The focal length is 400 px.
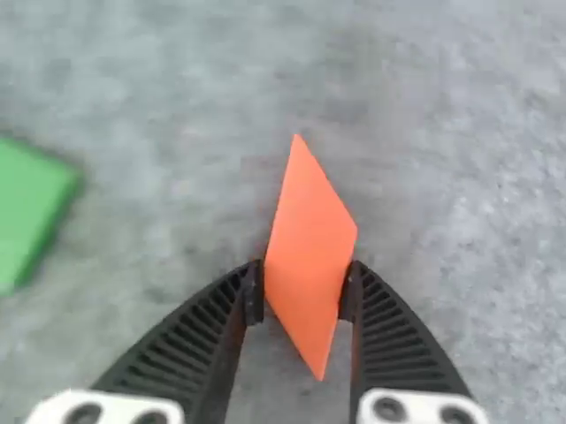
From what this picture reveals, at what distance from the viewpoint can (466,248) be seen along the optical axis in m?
0.154

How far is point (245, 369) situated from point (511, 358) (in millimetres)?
106

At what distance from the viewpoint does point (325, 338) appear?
0.127m

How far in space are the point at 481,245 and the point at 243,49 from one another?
0.115 metres

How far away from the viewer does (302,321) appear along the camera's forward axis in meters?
0.125

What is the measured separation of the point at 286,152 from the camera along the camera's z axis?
13.5 centimetres

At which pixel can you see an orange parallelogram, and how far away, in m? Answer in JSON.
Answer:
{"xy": [309, 222], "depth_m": 0.125}

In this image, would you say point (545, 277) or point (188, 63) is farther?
point (545, 277)

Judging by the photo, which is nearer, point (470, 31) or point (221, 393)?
point (221, 393)

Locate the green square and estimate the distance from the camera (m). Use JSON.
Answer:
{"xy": [26, 213], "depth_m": 0.104}

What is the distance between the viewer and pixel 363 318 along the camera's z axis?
0.102 meters

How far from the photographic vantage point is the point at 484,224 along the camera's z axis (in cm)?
15.7

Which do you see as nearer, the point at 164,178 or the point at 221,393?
the point at 221,393

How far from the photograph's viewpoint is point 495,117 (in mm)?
161

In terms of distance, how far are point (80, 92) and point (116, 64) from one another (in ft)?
0.043

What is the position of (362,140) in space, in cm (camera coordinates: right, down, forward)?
(3.0, -2.4, 14.4)

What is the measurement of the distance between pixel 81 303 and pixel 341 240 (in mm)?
79

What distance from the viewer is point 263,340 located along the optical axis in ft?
0.426

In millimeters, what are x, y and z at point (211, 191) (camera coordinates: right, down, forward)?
(-21, -5, 128)
